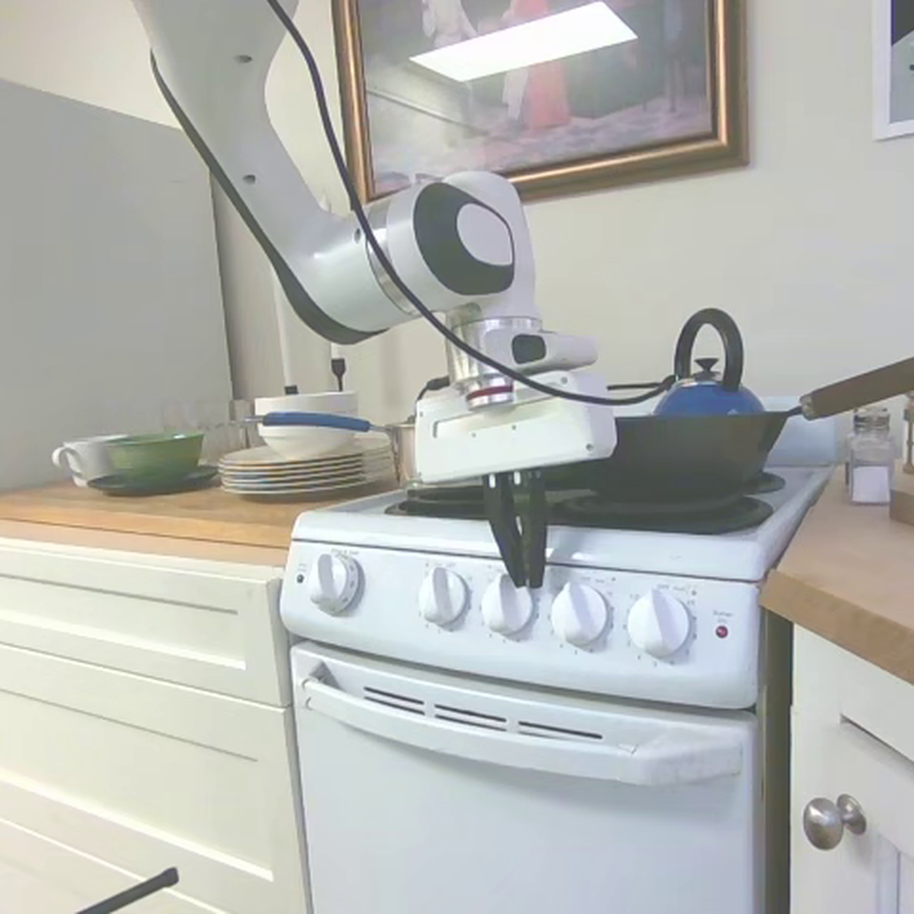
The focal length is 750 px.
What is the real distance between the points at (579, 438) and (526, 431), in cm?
5.3
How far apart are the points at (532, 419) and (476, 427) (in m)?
0.061
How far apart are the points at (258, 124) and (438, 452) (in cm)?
29.6
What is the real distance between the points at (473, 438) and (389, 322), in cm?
12.5
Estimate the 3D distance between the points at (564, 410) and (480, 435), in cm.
9.1
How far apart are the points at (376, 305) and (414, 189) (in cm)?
9.0
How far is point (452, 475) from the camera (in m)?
0.675
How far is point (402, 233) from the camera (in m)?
0.538
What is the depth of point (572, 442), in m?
0.593
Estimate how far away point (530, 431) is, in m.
0.618
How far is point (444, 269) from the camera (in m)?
0.543
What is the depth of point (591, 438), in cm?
58.2
